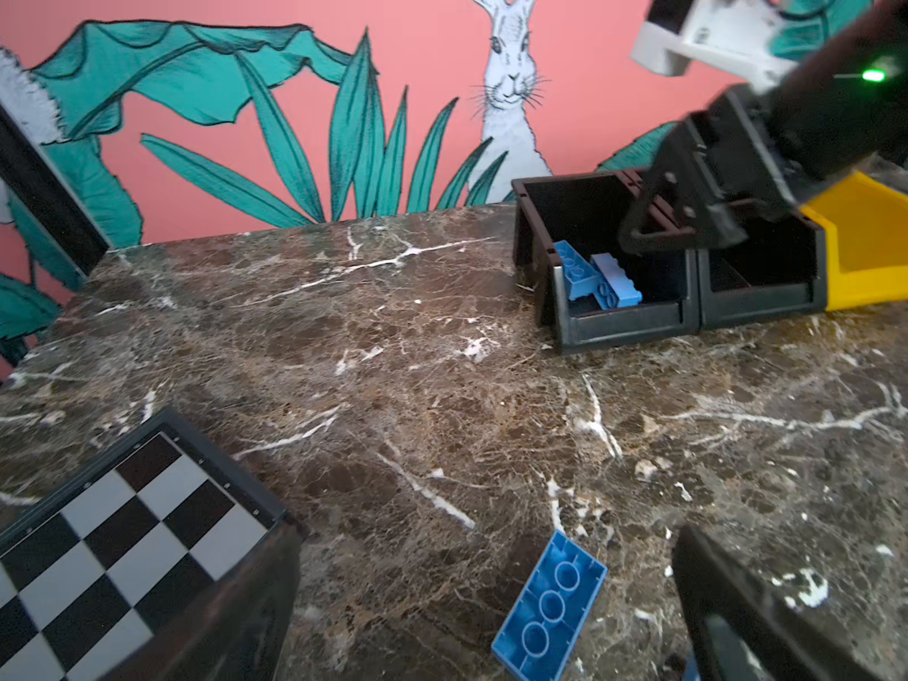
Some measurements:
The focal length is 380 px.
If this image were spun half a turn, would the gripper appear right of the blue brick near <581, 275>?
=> Yes.
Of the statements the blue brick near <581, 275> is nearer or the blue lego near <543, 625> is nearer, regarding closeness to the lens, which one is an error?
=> The blue brick is nearer.
